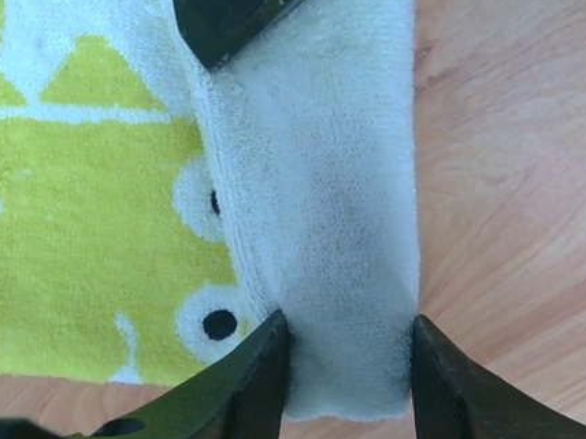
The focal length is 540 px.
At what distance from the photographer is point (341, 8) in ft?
0.40

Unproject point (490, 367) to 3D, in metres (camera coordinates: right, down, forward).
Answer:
(0.058, 0.044, 0.150)

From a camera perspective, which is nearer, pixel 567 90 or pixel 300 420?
pixel 567 90

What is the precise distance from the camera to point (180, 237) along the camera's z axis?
0.485ft

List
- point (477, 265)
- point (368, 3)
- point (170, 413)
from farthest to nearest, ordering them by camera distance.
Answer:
point (477, 265), point (368, 3), point (170, 413)

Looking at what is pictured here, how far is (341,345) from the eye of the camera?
5.50 inches

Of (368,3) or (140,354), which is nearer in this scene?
(368,3)

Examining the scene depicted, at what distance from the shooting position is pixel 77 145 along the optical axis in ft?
0.48

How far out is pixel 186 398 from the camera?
0.09 m

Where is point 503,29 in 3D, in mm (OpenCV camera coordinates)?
(52, -47, 131)

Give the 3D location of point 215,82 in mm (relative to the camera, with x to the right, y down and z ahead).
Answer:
(-18, -32, 133)

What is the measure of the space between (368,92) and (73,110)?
75 mm

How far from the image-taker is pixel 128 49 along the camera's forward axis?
139 millimetres

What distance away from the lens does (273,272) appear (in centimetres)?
14.2

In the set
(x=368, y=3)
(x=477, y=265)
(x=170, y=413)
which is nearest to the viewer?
(x=170, y=413)

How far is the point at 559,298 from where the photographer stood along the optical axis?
0.14 metres

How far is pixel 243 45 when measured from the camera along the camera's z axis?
11.7 cm

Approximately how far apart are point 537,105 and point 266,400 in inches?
3.87

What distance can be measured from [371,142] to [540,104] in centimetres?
4.6

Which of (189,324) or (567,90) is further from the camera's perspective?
(189,324)

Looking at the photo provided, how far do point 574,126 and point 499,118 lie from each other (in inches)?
0.78

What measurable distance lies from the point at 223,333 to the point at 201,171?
0.04 meters

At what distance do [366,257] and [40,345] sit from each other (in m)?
0.10
